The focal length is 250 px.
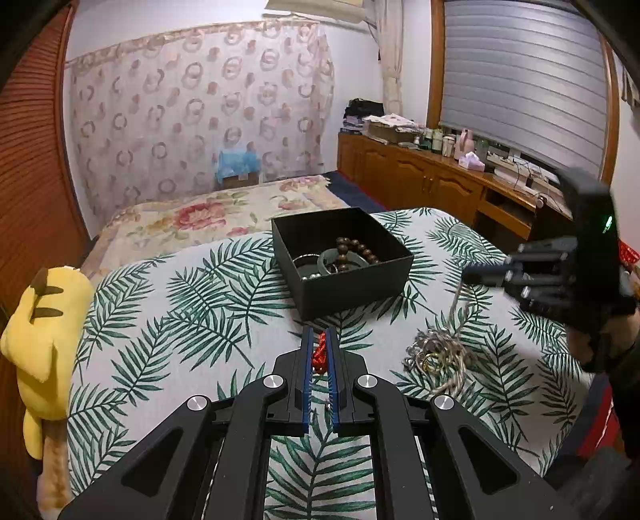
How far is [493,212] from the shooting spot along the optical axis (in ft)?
3.460

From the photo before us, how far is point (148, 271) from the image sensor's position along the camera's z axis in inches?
11.66

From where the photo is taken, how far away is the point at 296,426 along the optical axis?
6.6 centimetres

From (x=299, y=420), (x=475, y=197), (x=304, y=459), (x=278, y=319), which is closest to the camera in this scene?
(x=299, y=420)

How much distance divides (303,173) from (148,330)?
7.123ft

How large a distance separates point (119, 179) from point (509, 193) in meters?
2.678

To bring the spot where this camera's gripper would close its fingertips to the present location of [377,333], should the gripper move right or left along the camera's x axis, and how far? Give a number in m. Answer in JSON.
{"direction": "right", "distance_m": 0.058}

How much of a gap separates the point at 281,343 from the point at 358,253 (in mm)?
173

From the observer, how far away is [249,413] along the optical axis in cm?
6.4

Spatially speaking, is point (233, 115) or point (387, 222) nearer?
point (387, 222)

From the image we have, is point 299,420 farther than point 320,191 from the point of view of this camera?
No

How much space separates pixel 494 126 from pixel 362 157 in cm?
115.1

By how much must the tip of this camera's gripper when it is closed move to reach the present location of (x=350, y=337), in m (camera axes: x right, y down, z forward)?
(0.031, 0.029, 0.106)

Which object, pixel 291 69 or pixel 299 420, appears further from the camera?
pixel 291 69

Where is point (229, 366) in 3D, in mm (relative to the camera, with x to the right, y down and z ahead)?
(-82, 86, 202)

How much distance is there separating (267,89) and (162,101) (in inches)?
34.28

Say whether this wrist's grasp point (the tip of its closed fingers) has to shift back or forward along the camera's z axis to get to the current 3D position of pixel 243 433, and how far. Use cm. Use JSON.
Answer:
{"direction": "back", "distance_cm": 7.5}

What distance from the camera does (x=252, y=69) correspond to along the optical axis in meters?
1.432

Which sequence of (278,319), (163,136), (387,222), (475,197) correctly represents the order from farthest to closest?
(163,136), (475,197), (387,222), (278,319)

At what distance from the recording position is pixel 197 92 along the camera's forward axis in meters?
1.361

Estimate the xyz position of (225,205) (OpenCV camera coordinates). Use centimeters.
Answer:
(-48.2, -34.3, 115.8)

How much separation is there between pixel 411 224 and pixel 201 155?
6.291ft

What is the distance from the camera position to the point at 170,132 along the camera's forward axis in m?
1.446

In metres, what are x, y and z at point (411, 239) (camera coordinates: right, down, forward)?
(0.153, -0.054, 0.387)

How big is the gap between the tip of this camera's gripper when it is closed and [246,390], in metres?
0.062

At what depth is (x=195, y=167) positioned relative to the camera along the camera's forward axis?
1721 mm

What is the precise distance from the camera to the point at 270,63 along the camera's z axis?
1.450 m
